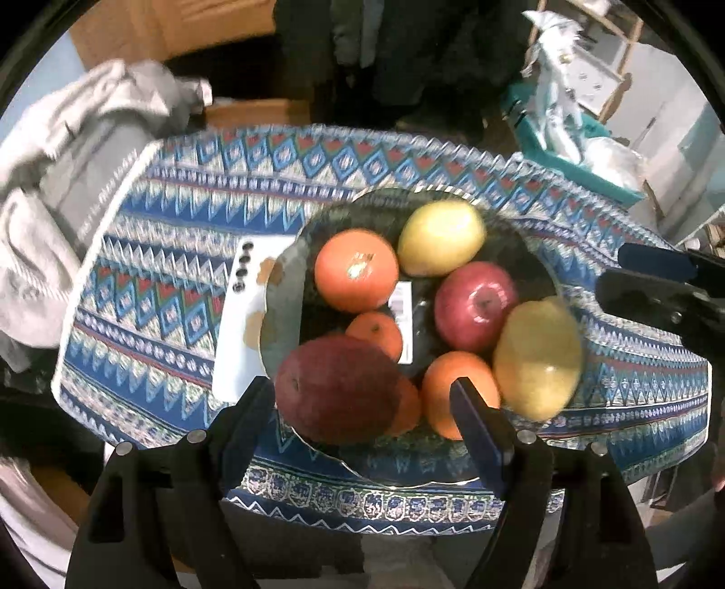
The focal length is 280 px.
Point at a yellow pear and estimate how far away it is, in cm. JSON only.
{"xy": [442, 238], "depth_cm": 20.3}
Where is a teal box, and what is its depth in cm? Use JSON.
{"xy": [576, 150], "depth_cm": 38.4}
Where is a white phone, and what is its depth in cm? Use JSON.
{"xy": [240, 317], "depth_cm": 23.1}
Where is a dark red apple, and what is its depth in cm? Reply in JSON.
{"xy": [338, 390], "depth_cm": 13.8}
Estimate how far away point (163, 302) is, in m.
0.235
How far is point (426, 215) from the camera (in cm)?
20.9
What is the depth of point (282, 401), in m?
0.150
